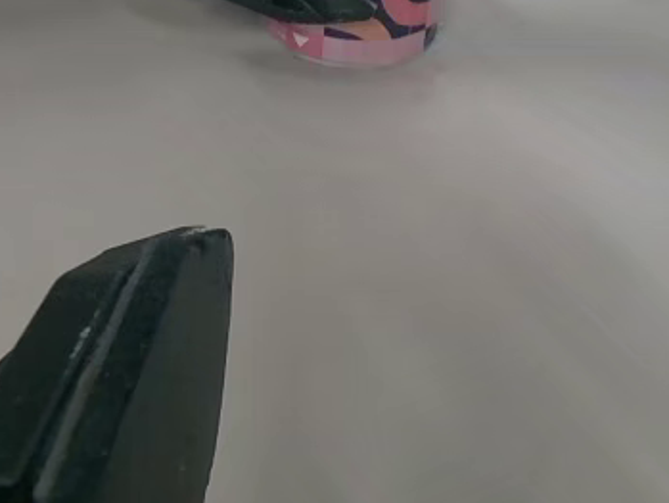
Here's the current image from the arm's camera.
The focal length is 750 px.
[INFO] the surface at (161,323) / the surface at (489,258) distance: 13.2 centimeters
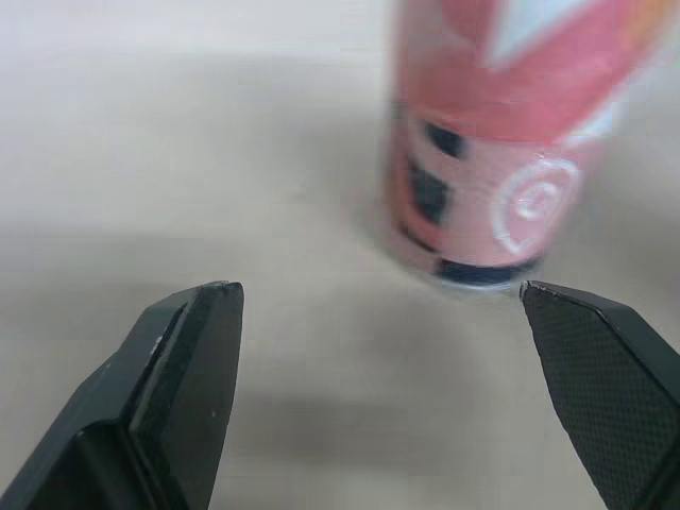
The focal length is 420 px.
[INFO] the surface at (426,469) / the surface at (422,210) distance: 6.9 centimeters
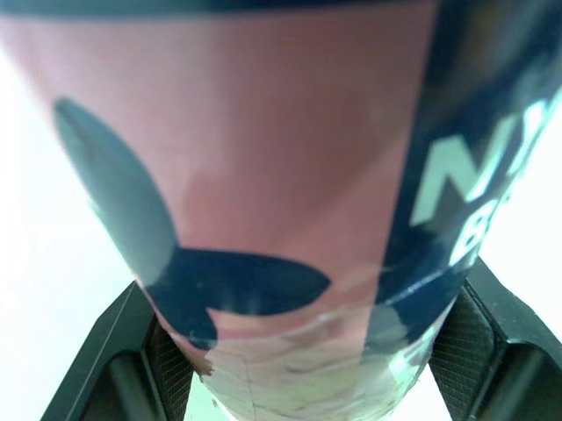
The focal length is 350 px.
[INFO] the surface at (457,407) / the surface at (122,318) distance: 6.8 centimeters
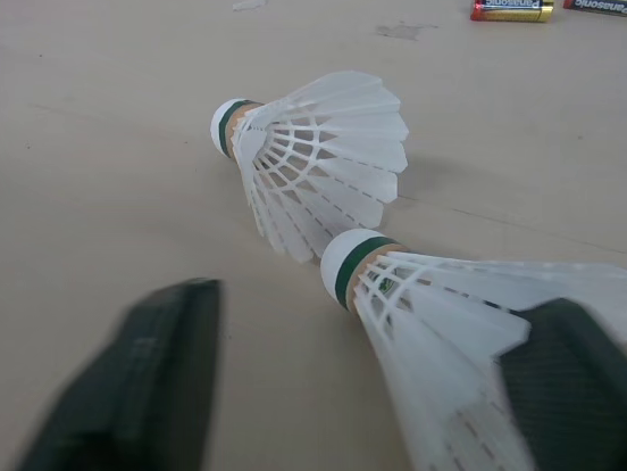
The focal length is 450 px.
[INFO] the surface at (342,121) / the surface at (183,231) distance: 6.7 centimeters
